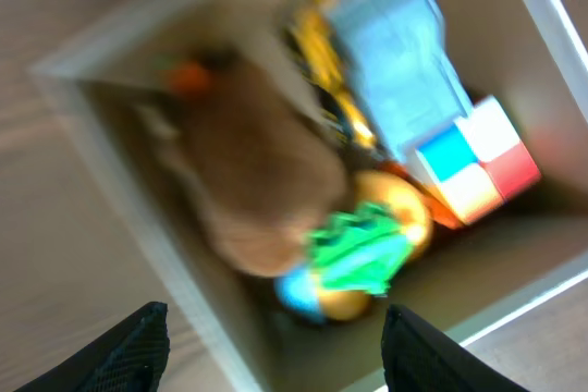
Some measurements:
| claw tip to the container at column 539, row 245 distance | 15.6 cm |
